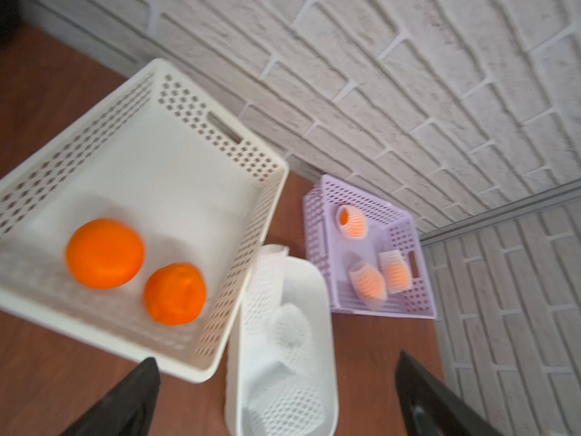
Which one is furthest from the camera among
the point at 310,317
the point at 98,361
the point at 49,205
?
the point at 310,317

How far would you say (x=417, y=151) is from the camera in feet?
1.85

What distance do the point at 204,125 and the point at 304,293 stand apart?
34.1 cm

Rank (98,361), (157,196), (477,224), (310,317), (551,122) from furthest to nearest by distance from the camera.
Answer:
(477,224) → (551,122) → (310,317) → (157,196) → (98,361)

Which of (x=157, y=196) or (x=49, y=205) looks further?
(x=157, y=196)

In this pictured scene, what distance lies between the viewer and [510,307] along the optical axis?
63.5cm

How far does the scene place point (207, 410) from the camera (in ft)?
1.02

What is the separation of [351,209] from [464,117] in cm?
26.2

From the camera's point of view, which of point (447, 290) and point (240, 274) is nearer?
point (240, 274)

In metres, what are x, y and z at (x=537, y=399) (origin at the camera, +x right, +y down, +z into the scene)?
(0.539, 0.371, 0.551)

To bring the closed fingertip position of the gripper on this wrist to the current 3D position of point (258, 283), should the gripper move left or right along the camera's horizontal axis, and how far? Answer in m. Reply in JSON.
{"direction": "left", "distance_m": 0.041}

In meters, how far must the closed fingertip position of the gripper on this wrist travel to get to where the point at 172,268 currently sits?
0.24

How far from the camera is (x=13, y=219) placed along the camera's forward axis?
246mm

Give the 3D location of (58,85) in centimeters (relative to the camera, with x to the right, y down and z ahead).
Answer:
(-33.7, -17.9, 34.2)

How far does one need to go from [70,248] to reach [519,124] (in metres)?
0.74

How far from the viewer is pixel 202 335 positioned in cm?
32.2

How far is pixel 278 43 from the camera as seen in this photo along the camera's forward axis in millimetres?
394

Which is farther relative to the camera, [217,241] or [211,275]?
[217,241]

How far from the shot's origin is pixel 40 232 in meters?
0.27

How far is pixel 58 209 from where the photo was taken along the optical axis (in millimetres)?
291

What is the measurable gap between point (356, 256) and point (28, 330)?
0.57 metres

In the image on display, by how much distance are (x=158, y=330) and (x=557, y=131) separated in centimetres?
76.4

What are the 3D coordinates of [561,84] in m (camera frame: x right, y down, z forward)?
(0.434, -0.201, 0.423)

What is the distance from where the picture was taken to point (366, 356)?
20.12 inches

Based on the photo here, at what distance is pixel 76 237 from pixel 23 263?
6.7 cm

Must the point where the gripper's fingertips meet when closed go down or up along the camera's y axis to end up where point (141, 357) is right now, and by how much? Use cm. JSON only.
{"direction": "down", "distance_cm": 7.4}

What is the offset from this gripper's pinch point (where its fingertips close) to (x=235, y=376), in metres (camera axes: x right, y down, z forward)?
(-0.066, 0.133, 0.205)
